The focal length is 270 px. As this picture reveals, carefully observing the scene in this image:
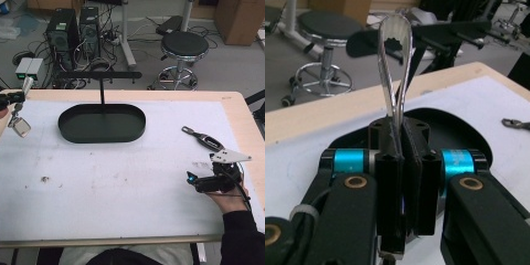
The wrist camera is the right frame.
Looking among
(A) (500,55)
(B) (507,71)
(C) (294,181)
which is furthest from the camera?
(A) (500,55)

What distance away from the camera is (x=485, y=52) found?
2.938 m

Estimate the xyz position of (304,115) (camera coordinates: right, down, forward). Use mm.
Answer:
(-154, -28, 430)

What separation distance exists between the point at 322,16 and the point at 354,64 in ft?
2.177

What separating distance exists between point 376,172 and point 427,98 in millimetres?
494

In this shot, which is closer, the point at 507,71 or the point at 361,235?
the point at 361,235

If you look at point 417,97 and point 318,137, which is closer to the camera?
point 318,137

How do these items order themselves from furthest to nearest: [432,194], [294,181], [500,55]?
1. [500,55]
2. [294,181]
3. [432,194]

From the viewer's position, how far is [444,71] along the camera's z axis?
73.1cm

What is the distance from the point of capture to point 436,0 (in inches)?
122.31

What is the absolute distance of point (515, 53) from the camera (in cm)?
321.7

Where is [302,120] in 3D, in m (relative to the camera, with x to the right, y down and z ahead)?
(-0.154, -0.019, 0.419)

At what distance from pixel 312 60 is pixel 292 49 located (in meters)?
0.187

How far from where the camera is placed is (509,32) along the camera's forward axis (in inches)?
139.75

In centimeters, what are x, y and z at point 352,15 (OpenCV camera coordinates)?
(-38.4, -100.3, 222.9)

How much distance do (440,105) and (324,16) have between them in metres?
0.958

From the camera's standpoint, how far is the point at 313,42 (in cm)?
112.0

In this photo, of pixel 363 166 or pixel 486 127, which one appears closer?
pixel 363 166

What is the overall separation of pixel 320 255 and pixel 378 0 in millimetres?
3090

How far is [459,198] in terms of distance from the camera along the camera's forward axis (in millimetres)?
67

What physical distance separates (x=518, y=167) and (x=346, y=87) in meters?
1.167

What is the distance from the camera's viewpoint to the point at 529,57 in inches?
81.29

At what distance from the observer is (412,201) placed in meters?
0.085
